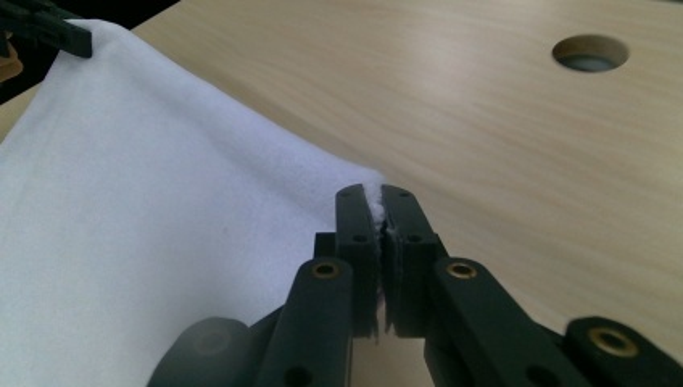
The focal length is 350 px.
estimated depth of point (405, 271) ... 7.7 cm.
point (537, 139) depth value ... 23.1 cm.
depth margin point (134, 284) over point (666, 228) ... 3.0 cm.
